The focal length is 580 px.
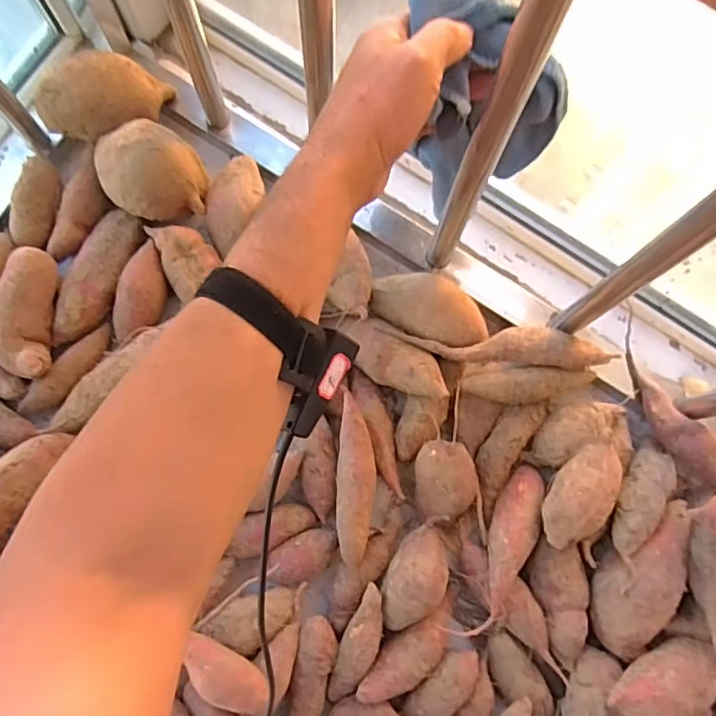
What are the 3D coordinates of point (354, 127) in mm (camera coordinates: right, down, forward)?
(-4, -124, 329)

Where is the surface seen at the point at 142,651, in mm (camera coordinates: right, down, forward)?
(-84, 114, 208)

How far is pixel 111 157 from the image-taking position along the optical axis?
1.693 ft

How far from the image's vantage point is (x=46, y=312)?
0.52 m

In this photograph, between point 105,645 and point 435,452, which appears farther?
point 435,452

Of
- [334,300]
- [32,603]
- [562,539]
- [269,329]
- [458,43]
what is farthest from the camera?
[334,300]

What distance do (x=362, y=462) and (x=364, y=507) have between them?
38mm

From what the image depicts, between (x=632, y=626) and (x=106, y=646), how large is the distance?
42.3 cm

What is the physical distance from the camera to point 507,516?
48.4cm

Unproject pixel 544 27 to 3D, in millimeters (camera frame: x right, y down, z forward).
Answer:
(84, -151, 291)

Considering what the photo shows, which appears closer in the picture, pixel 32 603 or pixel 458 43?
pixel 32 603

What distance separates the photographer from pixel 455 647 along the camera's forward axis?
498 millimetres

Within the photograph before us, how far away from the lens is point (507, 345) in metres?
0.50

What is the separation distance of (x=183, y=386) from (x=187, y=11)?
0.35 meters

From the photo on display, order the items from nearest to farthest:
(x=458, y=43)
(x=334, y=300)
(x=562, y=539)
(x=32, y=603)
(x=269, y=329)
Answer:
(x=32, y=603)
(x=269, y=329)
(x=458, y=43)
(x=562, y=539)
(x=334, y=300)

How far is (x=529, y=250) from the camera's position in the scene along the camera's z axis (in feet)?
1.94

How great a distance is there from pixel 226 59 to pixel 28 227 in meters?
0.28

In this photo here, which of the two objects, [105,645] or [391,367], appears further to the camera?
[391,367]

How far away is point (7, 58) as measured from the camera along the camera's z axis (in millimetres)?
576

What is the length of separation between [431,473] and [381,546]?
0.08 metres

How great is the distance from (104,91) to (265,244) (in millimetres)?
345

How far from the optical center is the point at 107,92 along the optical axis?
52.6 cm

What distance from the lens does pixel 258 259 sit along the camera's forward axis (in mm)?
292
